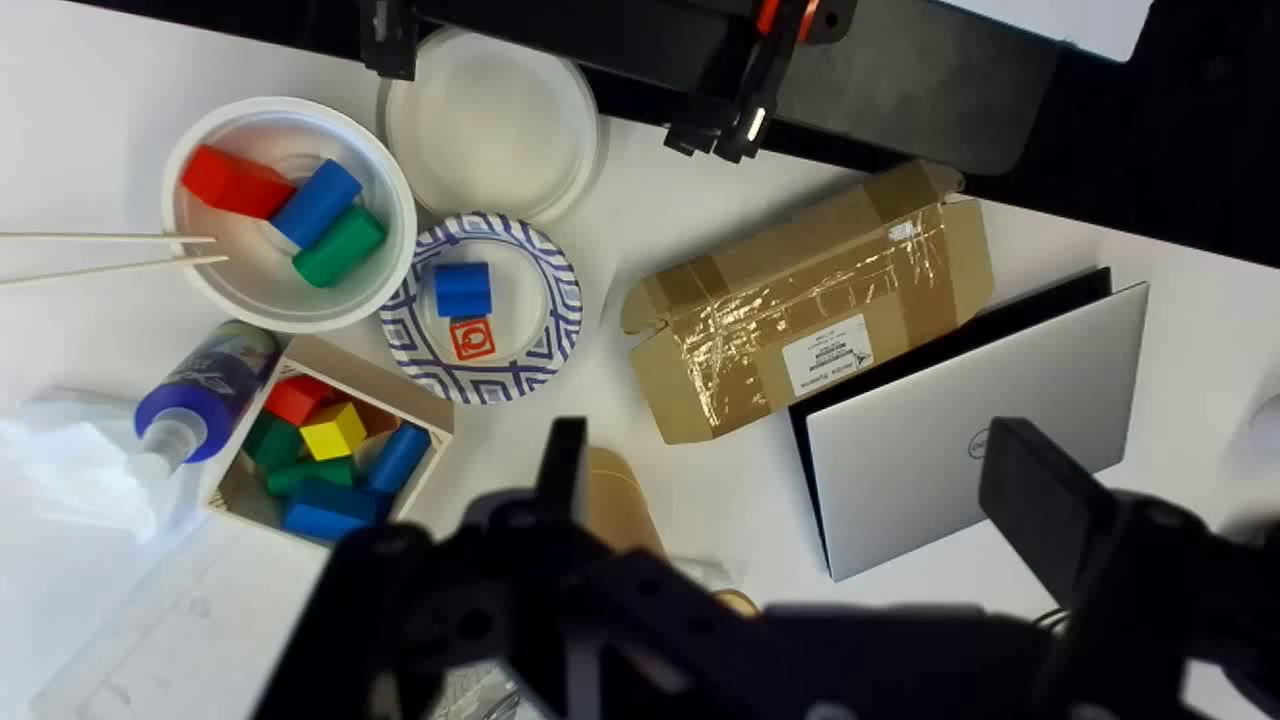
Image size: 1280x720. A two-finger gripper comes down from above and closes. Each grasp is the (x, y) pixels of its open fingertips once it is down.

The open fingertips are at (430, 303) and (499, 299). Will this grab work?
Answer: Yes

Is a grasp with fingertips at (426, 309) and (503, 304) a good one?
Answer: Yes

